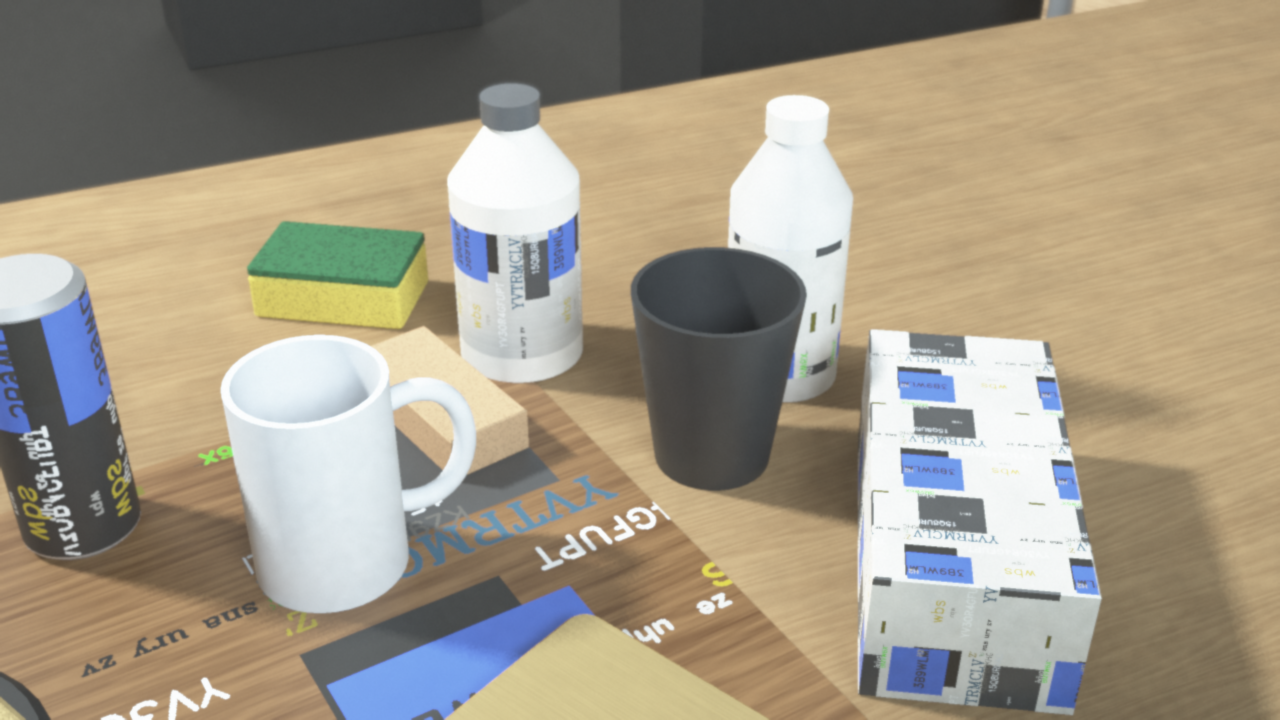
Checking: how far is the spot at pixel <566, 691> from my camera right now? -> approximately 575 mm
which is deeper the can at <59, 415> or the bottle at <516, 244> -> the bottle
Assess if the spot at pixel <325, 262> is at a larger distance from the camera than the spot at pixel <566, 550>. Return a boolean. -> true
Please determine how far apart the bottle at <516, 244> and the can at <59, 415> are. -> approximately 233 mm
Which is farther away in this picture, the box at <970, 527> or the spot at pixel <76, 247>? -> the spot at pixel <76, 247>
Give me the depth of the spot at pixel <437, 242>. -> approximately 909 mm
Using depth, how far is the spot at pixel <24, 590> from the box at <970, 527>? -> approximately 411 mm
Distance, the spot at pixel <437, 242> to the spot at pixel <325, 262>? -> approximately 105 mm
